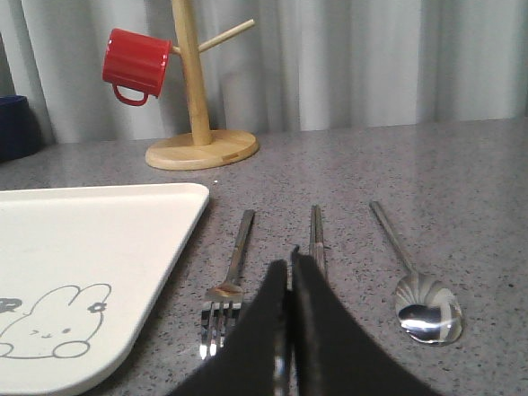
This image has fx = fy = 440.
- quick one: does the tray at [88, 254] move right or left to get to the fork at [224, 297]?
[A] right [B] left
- A
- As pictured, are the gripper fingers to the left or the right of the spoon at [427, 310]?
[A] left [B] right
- A
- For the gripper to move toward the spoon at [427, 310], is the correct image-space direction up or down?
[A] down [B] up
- A
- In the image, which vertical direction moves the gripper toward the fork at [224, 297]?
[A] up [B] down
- B
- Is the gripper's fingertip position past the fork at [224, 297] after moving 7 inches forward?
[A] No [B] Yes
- B
